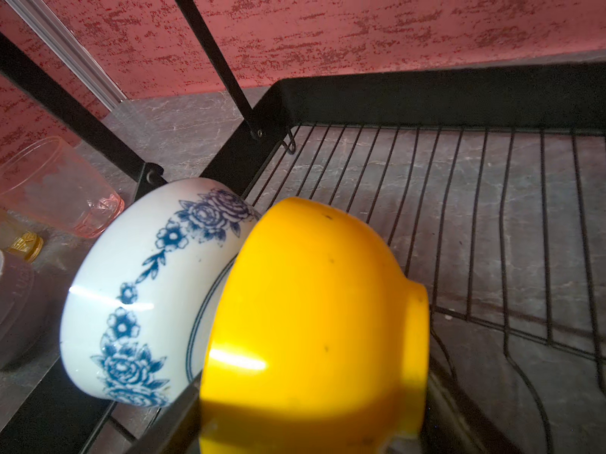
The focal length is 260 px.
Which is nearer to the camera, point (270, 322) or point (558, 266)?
point (270, 322)

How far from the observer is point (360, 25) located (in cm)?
32.3

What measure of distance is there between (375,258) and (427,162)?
0.18 meters

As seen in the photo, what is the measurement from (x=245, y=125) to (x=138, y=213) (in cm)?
14.2

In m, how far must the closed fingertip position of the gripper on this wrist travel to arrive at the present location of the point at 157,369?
0.06

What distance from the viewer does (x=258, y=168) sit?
0.25 meters

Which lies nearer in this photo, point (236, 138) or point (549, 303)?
point (549, 303)

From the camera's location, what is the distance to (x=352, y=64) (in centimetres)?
36.6

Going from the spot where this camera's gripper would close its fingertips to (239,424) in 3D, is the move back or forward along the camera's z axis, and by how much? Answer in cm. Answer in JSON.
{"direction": "back", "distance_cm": 2.6}

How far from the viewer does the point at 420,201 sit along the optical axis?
0.20 meters

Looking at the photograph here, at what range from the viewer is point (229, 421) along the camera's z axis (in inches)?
2.77

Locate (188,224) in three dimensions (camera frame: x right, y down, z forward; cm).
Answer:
(-4.9, -0.1, 11.3)

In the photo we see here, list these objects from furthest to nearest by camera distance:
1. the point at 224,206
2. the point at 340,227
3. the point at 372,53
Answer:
the point at 372,53, the point at 224,206, the point at 340,227

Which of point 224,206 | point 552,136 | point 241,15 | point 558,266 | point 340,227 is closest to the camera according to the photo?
point 340,227

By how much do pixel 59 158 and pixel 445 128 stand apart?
37.9 cm

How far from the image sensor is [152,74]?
0.52m

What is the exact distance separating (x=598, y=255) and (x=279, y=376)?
0.20 m

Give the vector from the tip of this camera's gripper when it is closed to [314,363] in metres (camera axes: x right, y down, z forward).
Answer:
(-0.001, -0.014, -0.026)

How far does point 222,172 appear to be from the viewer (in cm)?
21.6

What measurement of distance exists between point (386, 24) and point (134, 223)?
1.176 ft

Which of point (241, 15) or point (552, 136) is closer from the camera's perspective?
point (552, 136)

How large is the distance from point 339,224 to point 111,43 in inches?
25.24

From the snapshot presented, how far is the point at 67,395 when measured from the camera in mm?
155

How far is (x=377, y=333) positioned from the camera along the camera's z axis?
7.4 cm

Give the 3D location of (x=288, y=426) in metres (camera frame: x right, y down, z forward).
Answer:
(-0.003, 0.049, 0.068)

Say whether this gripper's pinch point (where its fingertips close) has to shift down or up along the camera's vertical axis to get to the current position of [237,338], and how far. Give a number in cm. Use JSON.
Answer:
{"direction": "up", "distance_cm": 2.0}

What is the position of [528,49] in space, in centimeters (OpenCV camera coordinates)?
(26.4, -19.3, 27.9)
